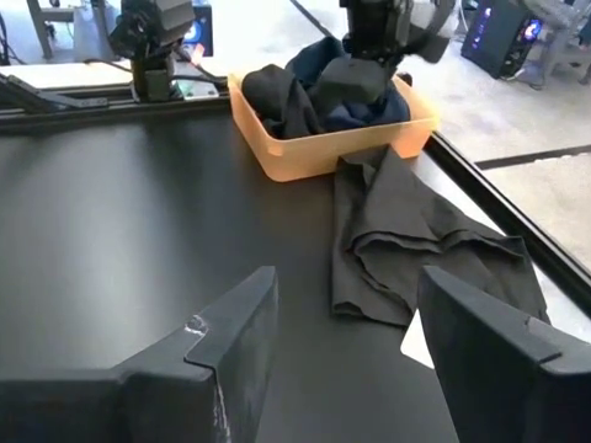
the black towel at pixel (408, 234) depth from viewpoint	41.1 centimeters.
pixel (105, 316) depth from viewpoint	35.0 centimeters.
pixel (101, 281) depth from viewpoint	37.5 centimeters.
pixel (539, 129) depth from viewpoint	248.1 centimeters.
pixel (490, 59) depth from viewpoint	301.3 centimeters.
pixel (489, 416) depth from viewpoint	7.2 centimeters.
